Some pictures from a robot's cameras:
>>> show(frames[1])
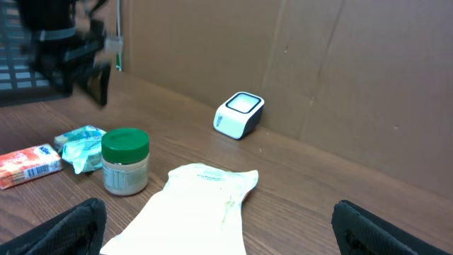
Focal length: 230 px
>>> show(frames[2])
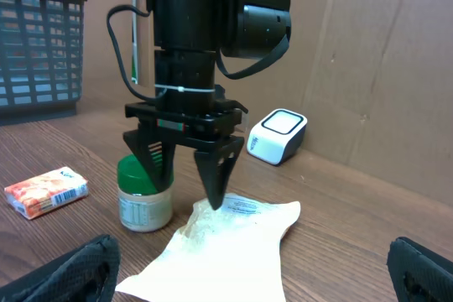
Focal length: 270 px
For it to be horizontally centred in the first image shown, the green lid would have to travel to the right.
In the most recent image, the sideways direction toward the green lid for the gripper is left.
